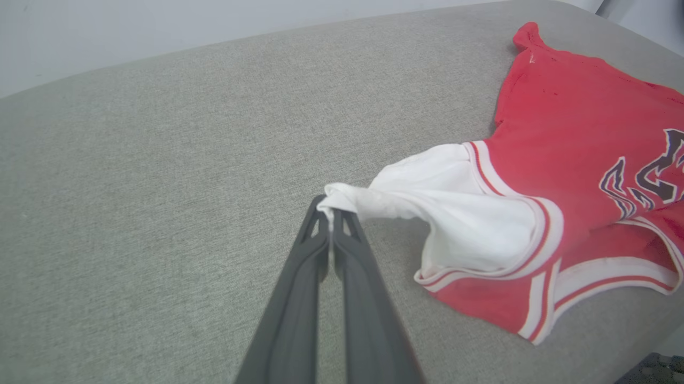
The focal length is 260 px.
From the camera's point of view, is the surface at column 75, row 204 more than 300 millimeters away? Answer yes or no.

no

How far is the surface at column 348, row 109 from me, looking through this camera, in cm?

26.0 centimeters

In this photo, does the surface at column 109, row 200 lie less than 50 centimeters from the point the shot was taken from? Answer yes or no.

yes

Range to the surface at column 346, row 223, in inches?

3.5 inches

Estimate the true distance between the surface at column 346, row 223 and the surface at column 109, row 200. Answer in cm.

21.4 centimeters

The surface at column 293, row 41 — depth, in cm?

35.8 centimeters

